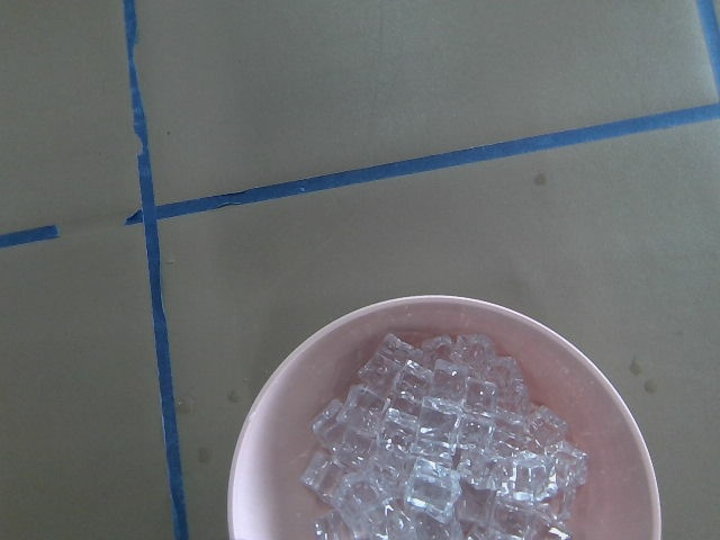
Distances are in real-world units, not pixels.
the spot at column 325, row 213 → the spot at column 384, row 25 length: 0.142 meters
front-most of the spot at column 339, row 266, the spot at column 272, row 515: The spot at column 272, row 515
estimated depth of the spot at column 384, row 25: 0.373 meters
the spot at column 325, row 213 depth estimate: 0.365 meters
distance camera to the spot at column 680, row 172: 0.343 meters
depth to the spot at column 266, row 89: 0.378 meters
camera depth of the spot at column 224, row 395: 0.360 meters
